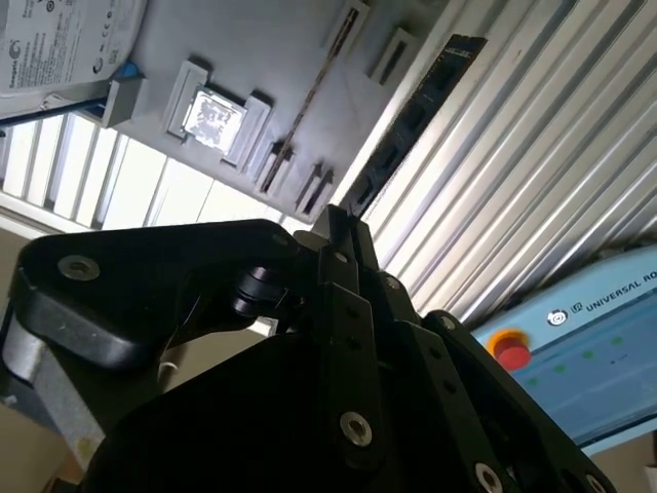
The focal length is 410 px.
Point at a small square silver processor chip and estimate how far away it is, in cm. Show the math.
Location: (213, 120)
Edges: (189, 108), (238, 132)
Span in pixels = sqrt((238 - 189)^2 + (132 - 108)^2) = 55 px
True span: about 3.7 cm
Depth = focal length * true span / span in pixels = 410 * 3.7 / 55 = 27.6 cm
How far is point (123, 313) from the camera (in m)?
0.068
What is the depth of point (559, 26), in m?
0.274
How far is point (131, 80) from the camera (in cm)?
26.6
